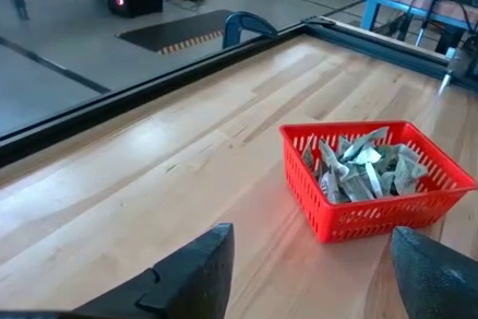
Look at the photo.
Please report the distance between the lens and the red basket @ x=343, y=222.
Approx. 0.28 metres.
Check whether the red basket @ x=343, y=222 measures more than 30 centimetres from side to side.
No.
